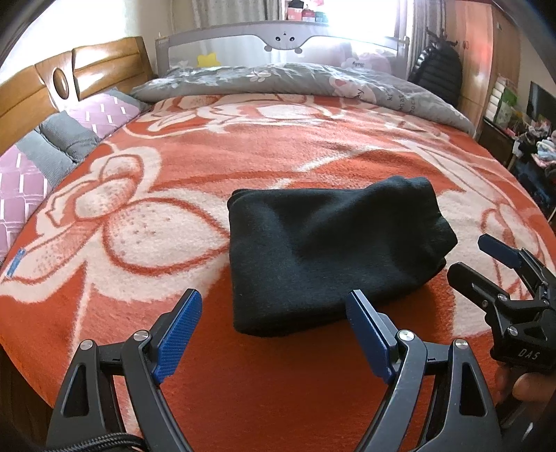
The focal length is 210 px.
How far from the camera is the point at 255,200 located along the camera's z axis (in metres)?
0.220

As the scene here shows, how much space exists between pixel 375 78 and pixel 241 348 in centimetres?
137.9

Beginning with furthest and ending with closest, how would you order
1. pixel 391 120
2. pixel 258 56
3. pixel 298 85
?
pixel 258 56, pixel 298 85, pixel 391 120

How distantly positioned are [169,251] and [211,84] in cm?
87.7

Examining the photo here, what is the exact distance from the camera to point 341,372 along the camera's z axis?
0.158m

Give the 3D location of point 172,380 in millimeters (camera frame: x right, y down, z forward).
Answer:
(-95, 139, 151)

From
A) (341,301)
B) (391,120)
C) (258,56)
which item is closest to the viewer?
(341,301)

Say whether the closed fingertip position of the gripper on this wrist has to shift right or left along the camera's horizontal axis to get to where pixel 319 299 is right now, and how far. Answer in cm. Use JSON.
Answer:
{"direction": "right", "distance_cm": 3.4}

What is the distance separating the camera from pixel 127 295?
0.696 ft

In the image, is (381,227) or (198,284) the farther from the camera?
(198,284)

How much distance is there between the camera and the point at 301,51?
1116 millimetres

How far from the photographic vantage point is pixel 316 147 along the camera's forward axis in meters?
0.441

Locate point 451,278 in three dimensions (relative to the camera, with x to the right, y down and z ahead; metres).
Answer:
(0.123, 0.030, 0.107)

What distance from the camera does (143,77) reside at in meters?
1.031

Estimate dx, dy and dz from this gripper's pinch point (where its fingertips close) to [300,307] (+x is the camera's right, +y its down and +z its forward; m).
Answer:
(0.020, 0.017, 0.014)

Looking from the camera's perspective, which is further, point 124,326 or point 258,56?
point 258,56

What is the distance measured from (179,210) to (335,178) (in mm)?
269

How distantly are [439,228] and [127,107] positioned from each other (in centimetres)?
125.5

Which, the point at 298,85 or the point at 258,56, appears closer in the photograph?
the point at 298,85

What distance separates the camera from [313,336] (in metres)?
0.185

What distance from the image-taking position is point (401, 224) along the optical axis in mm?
190

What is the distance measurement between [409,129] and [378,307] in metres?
0.690

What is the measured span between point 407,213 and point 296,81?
0.852 metres

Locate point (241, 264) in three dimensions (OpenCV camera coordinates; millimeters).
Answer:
(-26, 25, 171)

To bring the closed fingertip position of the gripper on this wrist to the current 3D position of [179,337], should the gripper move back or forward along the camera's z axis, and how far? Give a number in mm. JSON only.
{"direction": "back", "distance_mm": 48}

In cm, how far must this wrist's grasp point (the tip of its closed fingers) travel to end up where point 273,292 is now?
2.3

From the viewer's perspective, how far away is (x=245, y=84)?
75.9cm
